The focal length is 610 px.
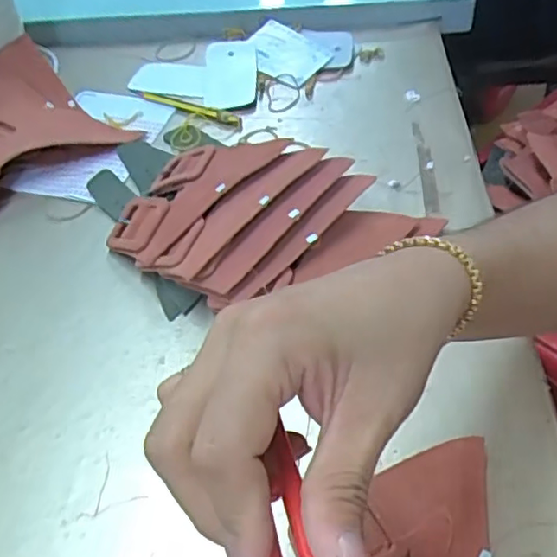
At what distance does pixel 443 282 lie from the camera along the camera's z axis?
22.0cm

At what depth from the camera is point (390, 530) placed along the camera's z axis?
0.315 metres

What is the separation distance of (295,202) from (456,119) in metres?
0.200

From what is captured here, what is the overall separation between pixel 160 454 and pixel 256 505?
34 mm

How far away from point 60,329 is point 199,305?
0.323ft

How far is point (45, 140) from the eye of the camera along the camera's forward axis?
55.5cm

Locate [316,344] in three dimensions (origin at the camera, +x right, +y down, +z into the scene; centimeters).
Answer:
(1.1, 2.0, 18.4)

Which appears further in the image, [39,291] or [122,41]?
[122,41]

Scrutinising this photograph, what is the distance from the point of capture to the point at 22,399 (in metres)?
0.398

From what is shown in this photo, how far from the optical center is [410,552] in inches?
12.15

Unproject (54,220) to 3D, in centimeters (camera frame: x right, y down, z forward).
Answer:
(-18.5, -4.8, 50.8)

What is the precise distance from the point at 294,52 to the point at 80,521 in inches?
18.77

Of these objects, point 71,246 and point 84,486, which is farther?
point 71,246

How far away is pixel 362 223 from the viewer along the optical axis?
0.457 metres

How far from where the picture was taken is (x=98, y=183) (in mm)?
524

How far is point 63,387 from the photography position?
0.401 m

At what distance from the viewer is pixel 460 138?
20.69 inches

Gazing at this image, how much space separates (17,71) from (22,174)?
118mm

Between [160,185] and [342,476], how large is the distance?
35.2 cm

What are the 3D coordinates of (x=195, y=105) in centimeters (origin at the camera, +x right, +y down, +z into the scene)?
(-8.0, -16.5, 58.8)

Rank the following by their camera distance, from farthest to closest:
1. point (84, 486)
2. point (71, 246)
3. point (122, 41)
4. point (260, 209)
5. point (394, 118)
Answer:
point (122, 41) → point (394, 118) → point (71, 246) → point (260, 209) → point (84, 486)

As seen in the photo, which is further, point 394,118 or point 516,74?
point 516,74

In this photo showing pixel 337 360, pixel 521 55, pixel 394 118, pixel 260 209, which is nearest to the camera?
pixel 337 360
